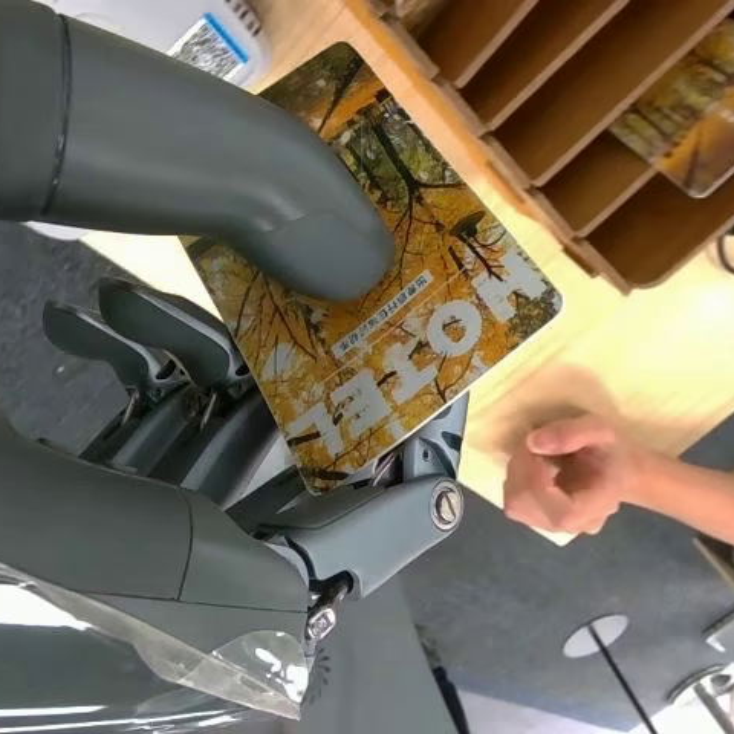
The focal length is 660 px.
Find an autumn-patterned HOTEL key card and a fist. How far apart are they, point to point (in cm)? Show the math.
Autumn-patterned HOTEL key card: at (389, 375), depth ≈ 12.6 cm
Fist: at (574, 465), depth ≈ 45.8 cm
Gap in the image plane ≈ 14.7 cm
Depth gap = 45.8 − 12.6 = 33.2 cm
Total distance = √(gap in the image plane² + depth gap²) = √(14.7² + 33.2²) = 36.3 cm
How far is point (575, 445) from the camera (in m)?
0.449
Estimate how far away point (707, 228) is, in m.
0.237
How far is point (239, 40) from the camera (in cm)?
25.3
